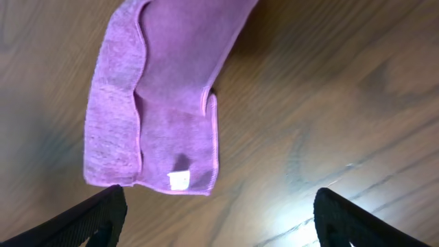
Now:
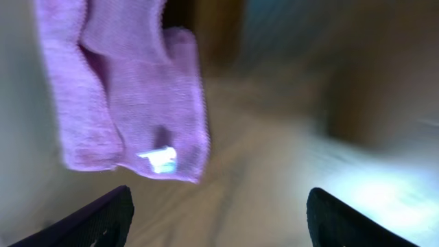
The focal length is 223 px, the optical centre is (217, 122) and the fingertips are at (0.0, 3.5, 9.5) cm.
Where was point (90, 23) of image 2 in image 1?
[143, 79]
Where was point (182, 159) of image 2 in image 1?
[194, 180]
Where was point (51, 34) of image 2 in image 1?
[107, 80]
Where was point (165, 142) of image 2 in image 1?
[183, 166]
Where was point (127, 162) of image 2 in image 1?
[145, 181]
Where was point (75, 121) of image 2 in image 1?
[105, 145]
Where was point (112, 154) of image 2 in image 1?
[131, 173]
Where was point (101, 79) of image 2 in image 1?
[139, 117]
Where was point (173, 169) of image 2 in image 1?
[186, 187]
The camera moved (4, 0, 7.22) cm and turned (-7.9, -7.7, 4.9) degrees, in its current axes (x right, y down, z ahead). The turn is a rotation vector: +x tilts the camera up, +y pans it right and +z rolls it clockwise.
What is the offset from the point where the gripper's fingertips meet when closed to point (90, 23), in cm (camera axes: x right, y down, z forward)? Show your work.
In image 1: (143, 79)
Lens distortion: small
Corrected for the turn = (143, 79) rotated by (7.9, 7.7, -4.9) degrees = (168, 54)
Disparity in x = 168 − 90 = 78 px
Pixels from centre = 168 − 217 = -49 px
Depth = (focal length × move right − pixels from centre × move ahead) ÷ disparity = (223 × 4 − (-49) × 7.22) ÷ 78 = (892 − (-353.78)) ÷ 78 = 1245.78 ÷ 78 = 16.0 cm
Right of the camera = (x − centre x) × depth ÷ focal length = (90 − 217) × 16.0 ÷ 223 = -9.1 cm
Down from the camera = (y − centre y) × depth ÷ focal length = (23 − 122) × 16.0 ÷ 223 = -7.1 cm
From the fingertips = (right, down, depth) − fingertips = (-9.1, -7.1, 16.0) − (0.0, 3.5, 9.5) = (-9.1, -10.6, 6.5) cm
If I closed now, would that point be between the fingertips? no
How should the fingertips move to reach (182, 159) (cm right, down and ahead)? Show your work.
In image 1: (194, 180)
Lens distortion: small
Corrected for the turn = (194, 180) rotated by (7.9, 7.7, -4.9) degrees = (228, 148)
Disparity in x = 228 − 182 = 46 px
Pixels from centre = 228 − 217 = 11 px
Depth = (focal length × move right − pixels from centre × move ahead) ÷ disparity = (223 × 4 − 11 × 7.22) ÷ 46 = (892 − 79.42) ÷ 46 = 812.58 ÷ 46 = 17.7 cm
Right of the camera = (x − centre x) × depth ÷ focal length = (182 − 217) × 17.7 ÷ 223 = -2.8 cm
Down from the camera = (y − centre y) × depth ÷ focal length = (159 − 122) × 17.7 ÷ 223 = 2.9 cm
From the fingertips = (right, down, depth) − fingertips = (-2.8, 2.9, 17.7) − (0.0, 3.5, 9.5) = (-2.8, -0.6, 8.2) cm
If I closed now, would that point be between the fingertips? no
